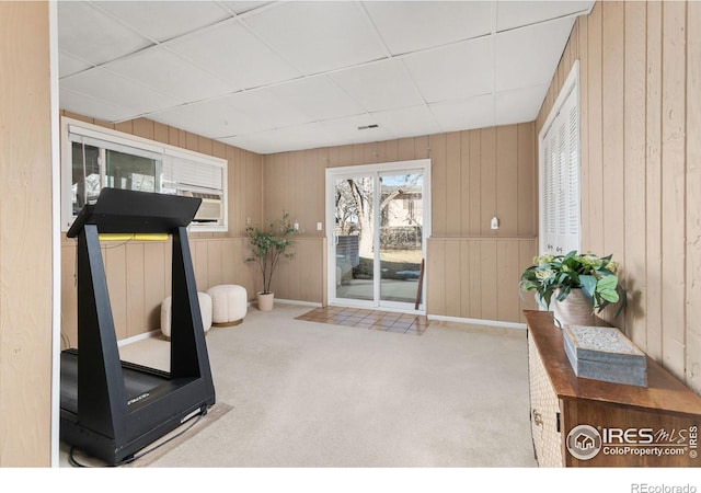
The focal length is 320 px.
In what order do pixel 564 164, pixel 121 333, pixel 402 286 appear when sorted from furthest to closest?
pixel 402 286, pixel 121 333, pixel 564 164

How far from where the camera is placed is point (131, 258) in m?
3.64

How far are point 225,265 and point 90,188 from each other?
1.90 metres

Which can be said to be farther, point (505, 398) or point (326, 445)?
point (505, 398)

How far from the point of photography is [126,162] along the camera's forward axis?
3.66 metres

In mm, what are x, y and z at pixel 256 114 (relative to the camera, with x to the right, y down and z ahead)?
(-1052, -1482, 3648)

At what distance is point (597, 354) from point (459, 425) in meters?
1.31

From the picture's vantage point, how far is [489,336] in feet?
12.1

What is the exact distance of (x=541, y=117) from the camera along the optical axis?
3.44m

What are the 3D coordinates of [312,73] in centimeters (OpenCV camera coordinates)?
(-31, -143, 269)

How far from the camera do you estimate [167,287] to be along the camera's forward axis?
4.01 meters

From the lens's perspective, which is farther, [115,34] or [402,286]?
[402,286]

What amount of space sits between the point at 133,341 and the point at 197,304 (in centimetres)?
206

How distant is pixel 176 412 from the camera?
1.96 meters

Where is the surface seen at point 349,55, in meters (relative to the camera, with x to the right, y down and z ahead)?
(0.00, -1.41, 2.40)

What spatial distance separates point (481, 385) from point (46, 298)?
2.69m

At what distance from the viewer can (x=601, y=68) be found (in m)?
1.63

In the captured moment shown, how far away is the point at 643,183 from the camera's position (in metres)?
1.21

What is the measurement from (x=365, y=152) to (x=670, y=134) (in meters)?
4.09

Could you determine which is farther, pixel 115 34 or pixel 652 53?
pixel 115 34

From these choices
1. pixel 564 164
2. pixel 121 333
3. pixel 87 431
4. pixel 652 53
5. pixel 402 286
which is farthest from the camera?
pixel 402 286

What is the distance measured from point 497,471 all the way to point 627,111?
1.52 m

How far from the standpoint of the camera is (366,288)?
514 cm
